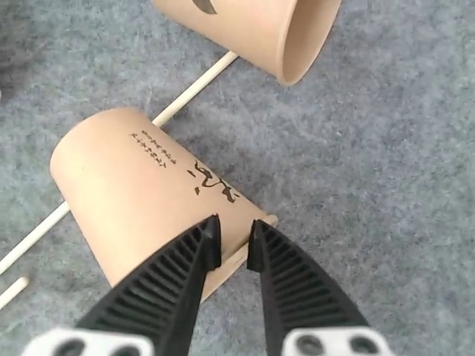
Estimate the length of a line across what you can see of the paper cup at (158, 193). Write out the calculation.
Real size ≈ 5.9 cm
Edges: (101, 267), (190, 153)
Size in pixels = √((190 - 101)² + (267 - 153)²) = 145 px
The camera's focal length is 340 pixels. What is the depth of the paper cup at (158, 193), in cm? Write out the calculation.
Distance = focal length · real size / size in pixels = 340 · 5.9 / 145 = 13.8 cm
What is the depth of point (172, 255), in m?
0.10
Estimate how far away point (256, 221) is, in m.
0.13
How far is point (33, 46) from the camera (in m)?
0.20
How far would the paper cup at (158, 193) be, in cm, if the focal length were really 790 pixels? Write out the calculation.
Distance = focal length · real size / size in pixels = 790 · 5.9 / 145 = 32.1 cm
